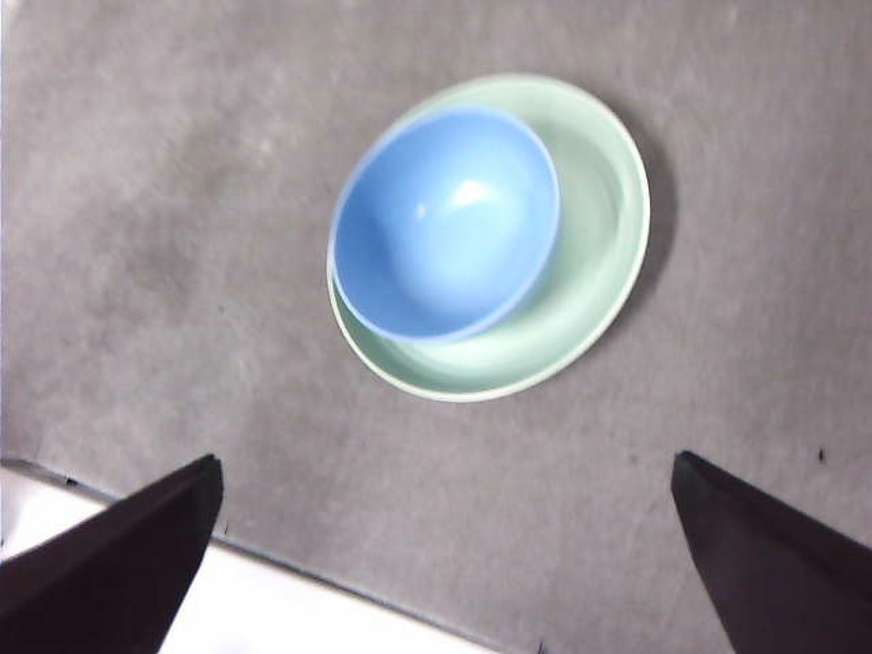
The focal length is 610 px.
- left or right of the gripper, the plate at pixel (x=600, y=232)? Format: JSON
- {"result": "right"}
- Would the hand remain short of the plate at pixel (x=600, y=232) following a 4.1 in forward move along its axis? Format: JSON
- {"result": true}
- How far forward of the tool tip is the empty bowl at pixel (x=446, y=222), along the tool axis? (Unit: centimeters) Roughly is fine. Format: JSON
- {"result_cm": 29}
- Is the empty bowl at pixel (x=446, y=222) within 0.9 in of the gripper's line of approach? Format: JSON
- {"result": true}
